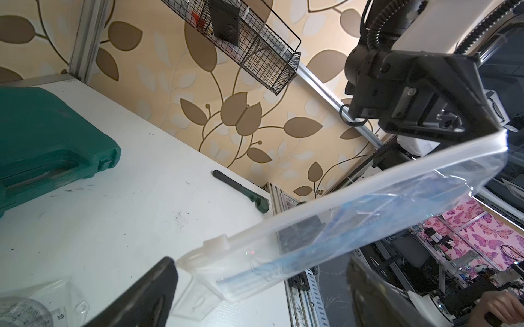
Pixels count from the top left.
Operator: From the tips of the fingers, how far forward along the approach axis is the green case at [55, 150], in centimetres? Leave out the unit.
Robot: 20.8
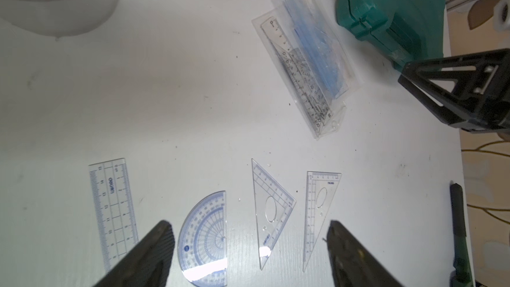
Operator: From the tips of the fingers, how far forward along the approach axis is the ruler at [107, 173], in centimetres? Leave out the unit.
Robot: 7.1
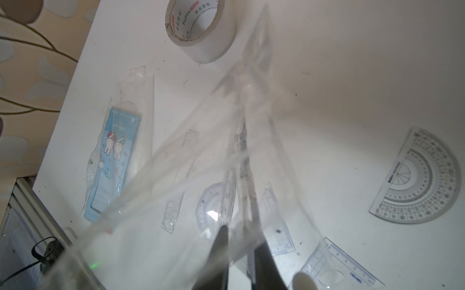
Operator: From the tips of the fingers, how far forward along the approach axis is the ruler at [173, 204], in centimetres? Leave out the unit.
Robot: 13.3
